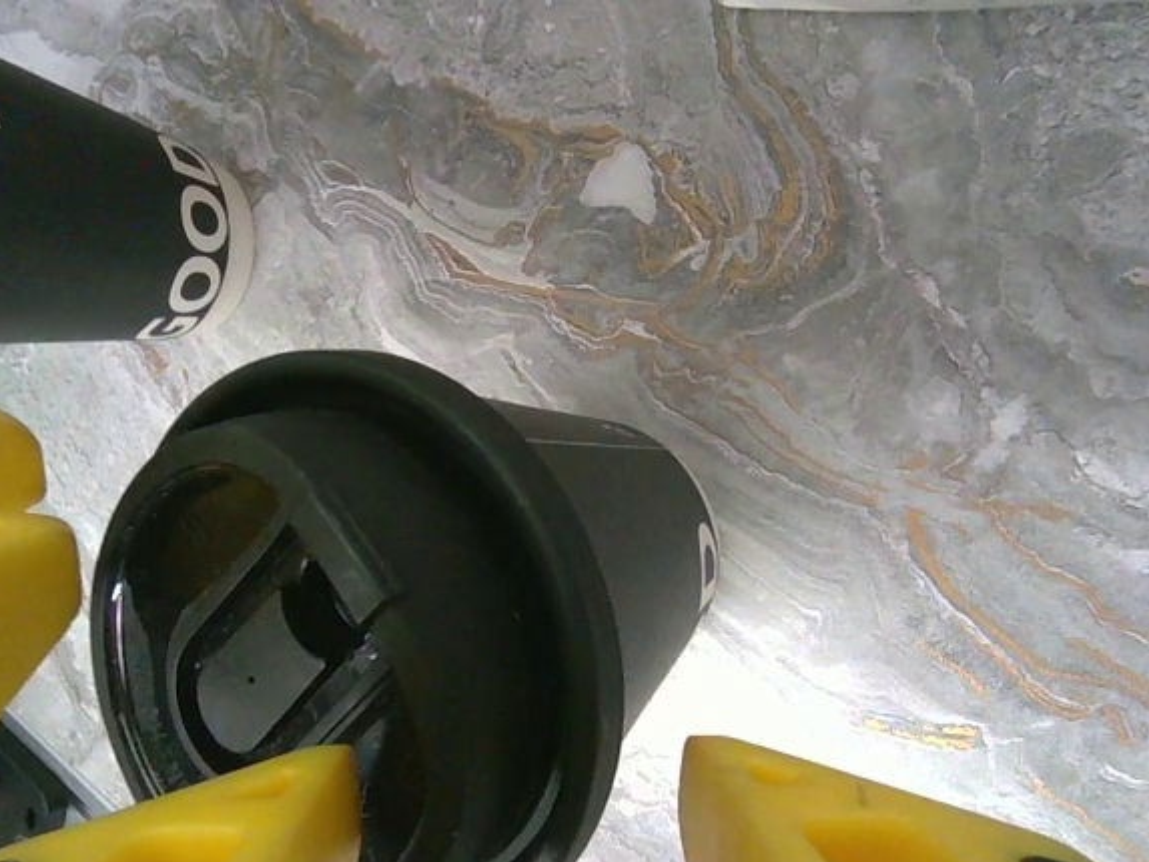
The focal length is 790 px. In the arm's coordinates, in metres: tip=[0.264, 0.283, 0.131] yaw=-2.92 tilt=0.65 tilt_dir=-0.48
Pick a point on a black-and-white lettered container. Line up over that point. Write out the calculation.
Black-and-white lettered container: at (35, 219)
Where the gripper would land: (520, 778)
Offset right in the picture ~ -0.152 m
Offset up in the picture ~ 0.098 m
Picture right, in the arm's axes = (cos(yaw), sin(yaw)) = (cos(-2.92), sin(-2.92)) = (-0.976, -0.220)
Picture up, in the arm's axes = (-sin(yaw), cos(yaw)) = (0.220, -0.976)
Move = offset right * picture right + offset up * picture up = -0.152 * (-0.976, -0.220) + 0.098 * (0.220, -0.976) = (0.170, -0.062) m
Target = tip + move = (0.264, 0.283) + (0.170, -0.062) = (0.434, 0.221) m
Distance to move = sqrt(0.170**2 + (-0.062)**2) = 0.181 m
Lined up before the move (within 0.02 m)? 0.181 >= 0.02, so no
